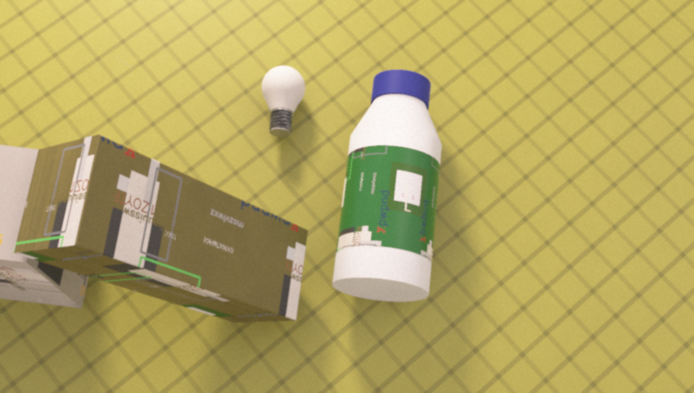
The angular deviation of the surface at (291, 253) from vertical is 40°.
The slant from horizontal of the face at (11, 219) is 0°.
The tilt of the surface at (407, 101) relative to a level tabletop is 27°.
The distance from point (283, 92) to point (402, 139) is 7.3 cm.
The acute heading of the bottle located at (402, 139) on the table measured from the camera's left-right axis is 83°.
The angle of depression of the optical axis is 71°.
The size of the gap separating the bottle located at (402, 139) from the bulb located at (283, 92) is 3.2 cm.
